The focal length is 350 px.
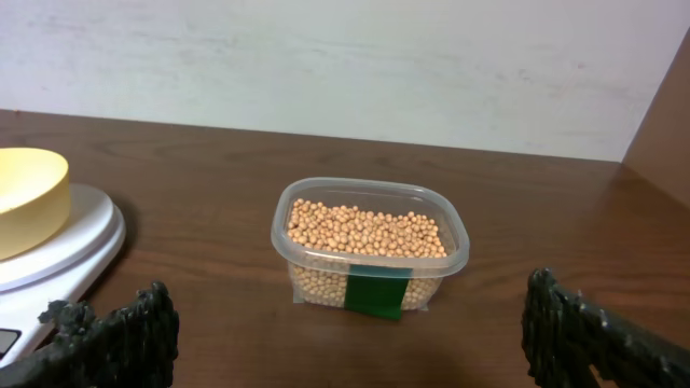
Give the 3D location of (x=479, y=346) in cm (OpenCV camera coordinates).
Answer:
(11.1, 12.5, 28.1)

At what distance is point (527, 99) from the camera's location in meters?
0.588

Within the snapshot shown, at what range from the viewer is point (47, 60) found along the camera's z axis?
1.767 feet

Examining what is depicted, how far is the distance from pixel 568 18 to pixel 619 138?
0.817 ft

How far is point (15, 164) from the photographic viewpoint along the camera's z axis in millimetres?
308

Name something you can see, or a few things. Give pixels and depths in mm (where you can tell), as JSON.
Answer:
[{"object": "pale yellow round bowl", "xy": [26, 199]}, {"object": "dark brown wooden table", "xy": [205, 162], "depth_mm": 498}]

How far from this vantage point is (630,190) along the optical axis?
0.547m

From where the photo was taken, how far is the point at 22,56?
1.753 ft

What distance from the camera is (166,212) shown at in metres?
0.392

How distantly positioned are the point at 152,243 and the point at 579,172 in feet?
2.106

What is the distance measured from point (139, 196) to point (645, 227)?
0.644 metres

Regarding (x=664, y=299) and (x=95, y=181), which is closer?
(x=664, y=299)

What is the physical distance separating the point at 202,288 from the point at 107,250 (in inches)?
3.44

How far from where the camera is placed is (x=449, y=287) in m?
0.334

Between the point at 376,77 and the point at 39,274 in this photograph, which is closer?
the point at 39,274

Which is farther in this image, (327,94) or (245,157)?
(327,94)

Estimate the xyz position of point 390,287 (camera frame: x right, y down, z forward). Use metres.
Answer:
(0.038, 0.074, 0.271)

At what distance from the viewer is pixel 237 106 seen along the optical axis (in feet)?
1.923
